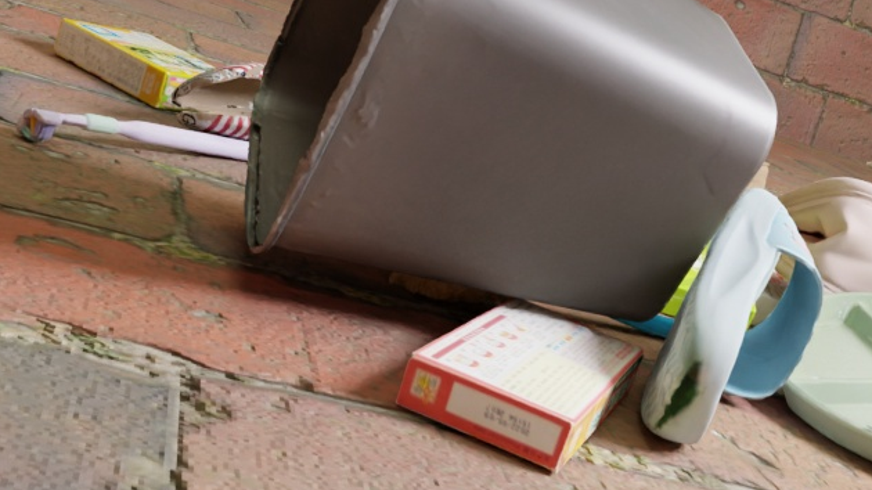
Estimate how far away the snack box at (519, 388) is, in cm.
60.5
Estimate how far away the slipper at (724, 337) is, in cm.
69.7
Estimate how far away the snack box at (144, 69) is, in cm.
101.8
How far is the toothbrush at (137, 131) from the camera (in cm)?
82.0
